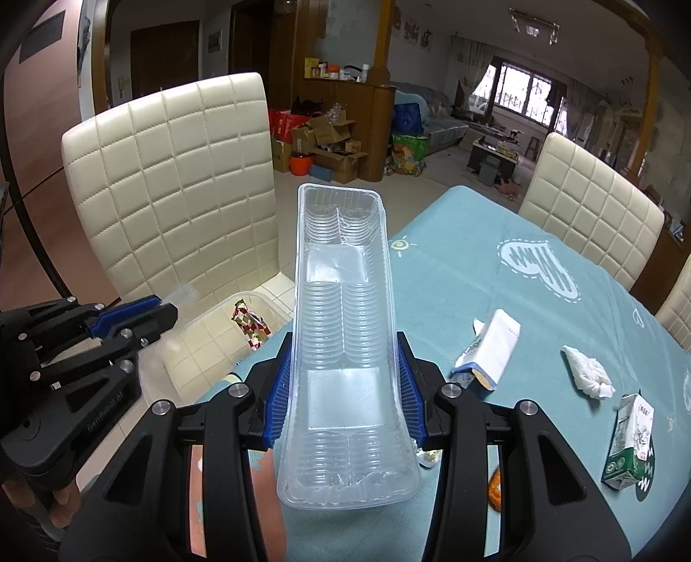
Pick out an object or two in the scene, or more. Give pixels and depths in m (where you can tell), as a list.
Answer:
- white carton (492, 350): 0.193 m
- green-and-white milk carton (629, 441)
- orange scrap (496, 489)
- teal tablecloth (540, 303): 0.276 m
- crumpled tissue (590, 372)
- long clear plastic tray (341, 303)

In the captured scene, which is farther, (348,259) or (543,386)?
(543,386)

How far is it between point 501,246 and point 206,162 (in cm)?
50.9

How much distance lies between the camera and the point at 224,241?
51.0cm

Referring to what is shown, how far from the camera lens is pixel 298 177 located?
219.5 cm

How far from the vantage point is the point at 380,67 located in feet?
5.27

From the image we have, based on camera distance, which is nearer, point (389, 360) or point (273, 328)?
point (389, 360)

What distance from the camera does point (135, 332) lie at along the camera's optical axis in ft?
0.37

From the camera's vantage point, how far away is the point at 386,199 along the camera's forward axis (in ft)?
6.58

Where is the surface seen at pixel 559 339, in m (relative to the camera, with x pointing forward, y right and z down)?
(0.236, 0.256, 0.073)

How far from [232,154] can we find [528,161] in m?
5.67

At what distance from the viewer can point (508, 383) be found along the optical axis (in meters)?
0.20

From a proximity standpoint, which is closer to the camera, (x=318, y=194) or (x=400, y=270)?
(x=318, y=194)

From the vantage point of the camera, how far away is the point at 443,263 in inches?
12.23

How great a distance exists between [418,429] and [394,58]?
4.14 m

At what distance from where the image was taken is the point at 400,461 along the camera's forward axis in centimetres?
9.3

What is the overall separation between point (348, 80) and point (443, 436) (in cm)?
238.3

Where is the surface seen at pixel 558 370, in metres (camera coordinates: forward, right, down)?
(0.206, 0.231, 0.100)
